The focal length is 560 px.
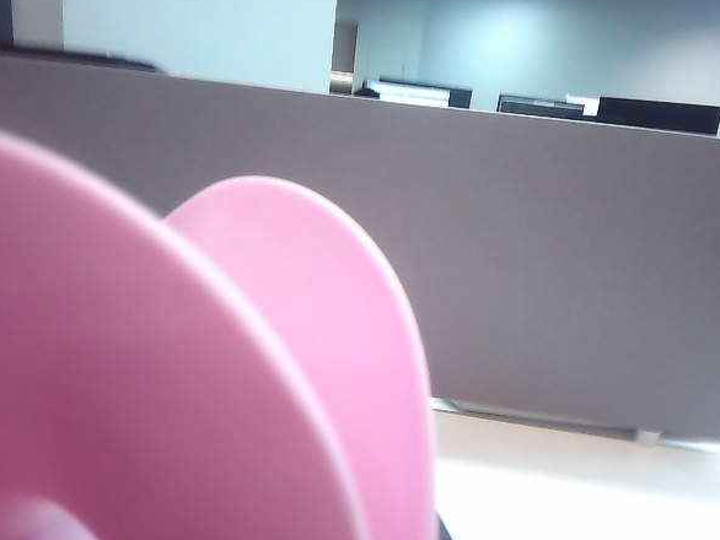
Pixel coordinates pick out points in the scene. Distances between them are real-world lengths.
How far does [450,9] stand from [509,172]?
5067 mm

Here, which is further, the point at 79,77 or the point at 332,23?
the point at 332,23

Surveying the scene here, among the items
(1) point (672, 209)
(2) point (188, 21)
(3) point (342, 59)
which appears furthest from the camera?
(3) point (342, 59)

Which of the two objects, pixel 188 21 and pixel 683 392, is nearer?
pixel 683 392

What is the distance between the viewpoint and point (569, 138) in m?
0.529

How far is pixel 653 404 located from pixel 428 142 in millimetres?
382

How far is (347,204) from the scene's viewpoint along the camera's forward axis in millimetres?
579

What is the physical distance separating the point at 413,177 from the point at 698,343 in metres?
0.349

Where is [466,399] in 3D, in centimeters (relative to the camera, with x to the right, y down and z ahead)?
(12.3, 15.0, 64.2)

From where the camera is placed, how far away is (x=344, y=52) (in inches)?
215.98

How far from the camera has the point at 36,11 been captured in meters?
1.653

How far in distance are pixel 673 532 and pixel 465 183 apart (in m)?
0.372

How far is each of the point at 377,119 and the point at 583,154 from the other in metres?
0.200

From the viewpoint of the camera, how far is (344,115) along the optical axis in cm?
55.0

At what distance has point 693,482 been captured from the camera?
565 mm

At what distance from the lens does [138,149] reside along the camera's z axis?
0.591 meters

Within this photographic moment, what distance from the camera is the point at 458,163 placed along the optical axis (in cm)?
55.1

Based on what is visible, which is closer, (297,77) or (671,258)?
(671,258)

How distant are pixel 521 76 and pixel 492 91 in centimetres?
27.7

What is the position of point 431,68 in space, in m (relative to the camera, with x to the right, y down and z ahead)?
(0.671, -1.883, 5.214)

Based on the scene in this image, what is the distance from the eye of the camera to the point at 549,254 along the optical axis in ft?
1.870

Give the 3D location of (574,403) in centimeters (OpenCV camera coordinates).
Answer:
(24.2, 15.1, 62.5)

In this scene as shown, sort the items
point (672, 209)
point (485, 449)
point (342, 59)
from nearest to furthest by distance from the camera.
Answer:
1. point (672, 209)
2. point (485, 449)
3. point (342, 59)
